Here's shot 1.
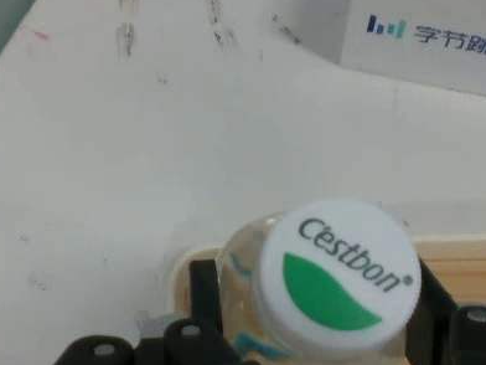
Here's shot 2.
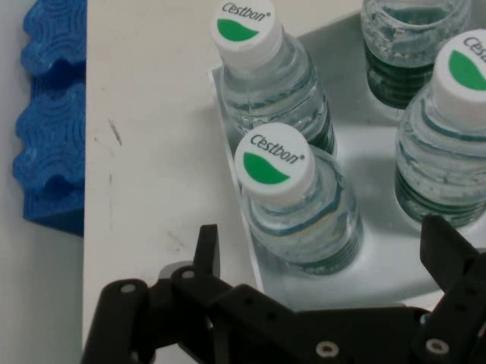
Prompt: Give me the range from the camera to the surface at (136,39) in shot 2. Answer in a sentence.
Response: The distance between the lens and the surface at (136,39) in shot 2 is 47.7 centimeters.

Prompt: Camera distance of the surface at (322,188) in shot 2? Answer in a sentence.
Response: The camera sees the surface at (322,188) in shot 2 at a depth of 21.4 centimeters.

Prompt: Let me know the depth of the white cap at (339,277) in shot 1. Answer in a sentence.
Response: The distance from the camera to the white cap at (339,277) in shot 1 is 16.6 centimeters.

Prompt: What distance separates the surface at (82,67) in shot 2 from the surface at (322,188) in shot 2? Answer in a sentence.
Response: The straight-line distance between the surface at (82,67) in shot 2 and the surface at (322,188) in shot 2 is 44.5 centimeters.

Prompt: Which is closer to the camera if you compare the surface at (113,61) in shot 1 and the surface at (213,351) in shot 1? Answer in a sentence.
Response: From the camera's viewpoint, the closer of the surface at (113,61) in shot 1 and the surface at (213,351) in shot 1 is the surface at (213,351) in shot 1.

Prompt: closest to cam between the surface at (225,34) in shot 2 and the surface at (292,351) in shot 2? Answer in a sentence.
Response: Of the surface at (225,34) in shot 2 and the surface at (292,351) in shot 2, the lower depth value goes to the surface at (292,351) in shot 2.

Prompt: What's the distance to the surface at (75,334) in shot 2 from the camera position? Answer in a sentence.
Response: From the lens, the surface at (75,334) in shot 2 is about 59.9 centimeters away.

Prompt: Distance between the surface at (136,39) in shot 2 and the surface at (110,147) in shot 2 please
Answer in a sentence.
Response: From the surface at (136,39) in shot 2 to the surface at (110,147) in shot 2 it is 12.0 centimeters.

